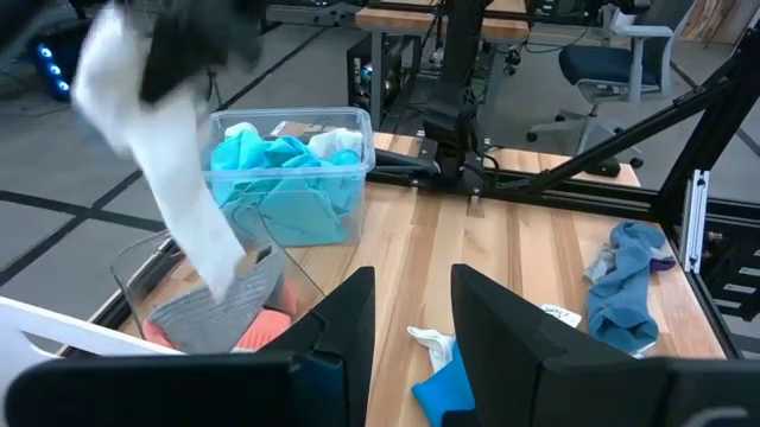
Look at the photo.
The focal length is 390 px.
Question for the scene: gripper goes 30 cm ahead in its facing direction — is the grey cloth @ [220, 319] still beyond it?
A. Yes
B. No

B

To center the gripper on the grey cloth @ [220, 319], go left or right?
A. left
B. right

A

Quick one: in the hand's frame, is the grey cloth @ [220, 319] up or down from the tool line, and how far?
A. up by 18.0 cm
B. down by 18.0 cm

B

